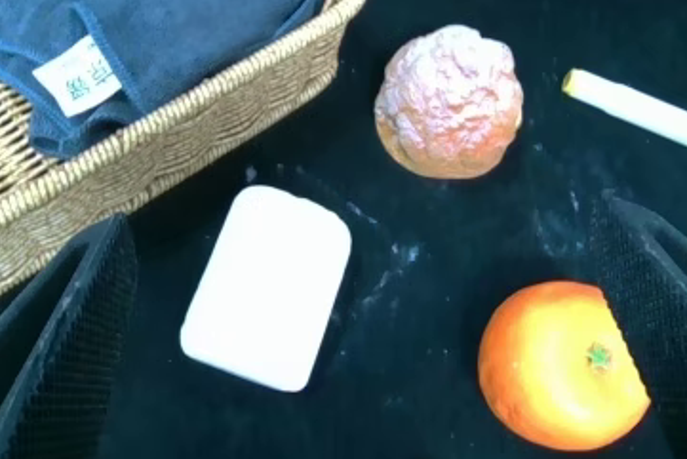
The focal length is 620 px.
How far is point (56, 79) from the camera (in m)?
0.26
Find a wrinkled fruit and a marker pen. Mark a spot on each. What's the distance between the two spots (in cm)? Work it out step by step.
Wrinkled fruit: at (450, 101), depth ~ 28.4 cm
Marker pen: at (686, 126), depth ~ 35.2 cm
Gap in the image plane ~ 15.2 cm
Depth gap = 35.2 - 28.4 = 6.8 cm
Total distance = sqrt(gap in the image plane**2 + depth gap**2) = sqrt(15.2**2 + 6.8**2) = 16.7 cm
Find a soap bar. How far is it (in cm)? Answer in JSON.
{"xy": [267, 286], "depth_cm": 27.3}
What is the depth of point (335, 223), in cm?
28.8
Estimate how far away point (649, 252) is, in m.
0.10
